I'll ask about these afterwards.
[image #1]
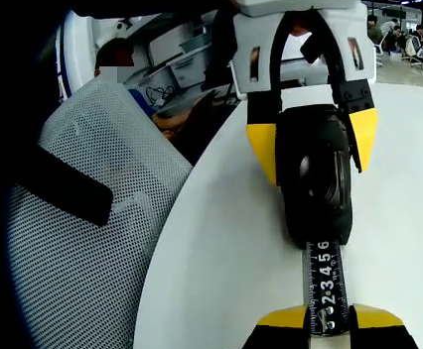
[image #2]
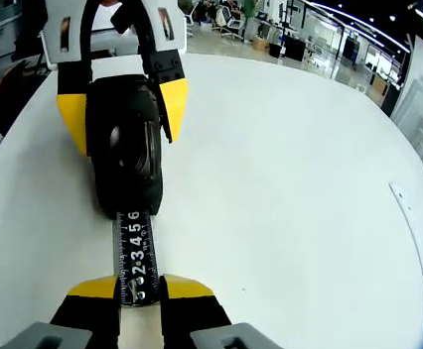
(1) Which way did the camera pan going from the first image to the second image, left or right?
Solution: right
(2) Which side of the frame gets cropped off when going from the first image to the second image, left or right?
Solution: left
